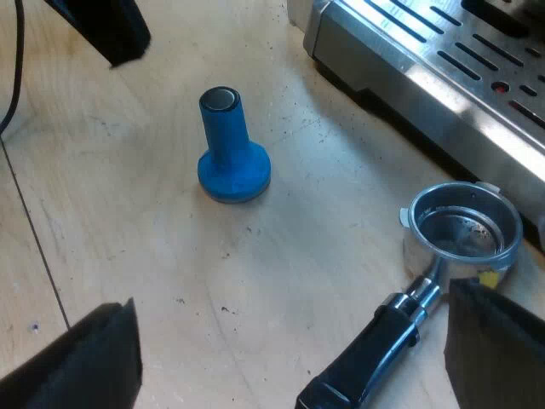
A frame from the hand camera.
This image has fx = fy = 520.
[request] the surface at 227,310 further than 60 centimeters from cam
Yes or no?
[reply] No
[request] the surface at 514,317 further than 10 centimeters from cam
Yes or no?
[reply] No
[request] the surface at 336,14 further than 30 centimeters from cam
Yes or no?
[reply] Yes
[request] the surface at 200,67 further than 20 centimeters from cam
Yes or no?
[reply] Yes
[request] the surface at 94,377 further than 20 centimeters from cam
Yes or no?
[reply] No
